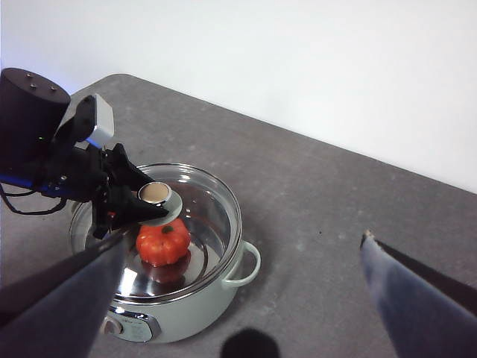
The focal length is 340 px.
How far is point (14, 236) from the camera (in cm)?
61.9
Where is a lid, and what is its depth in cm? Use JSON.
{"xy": [209, 214], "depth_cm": 56.2}
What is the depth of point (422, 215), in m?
0.711
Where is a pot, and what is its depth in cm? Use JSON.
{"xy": [166, 303], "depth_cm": 40.5}
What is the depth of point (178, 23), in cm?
87.1
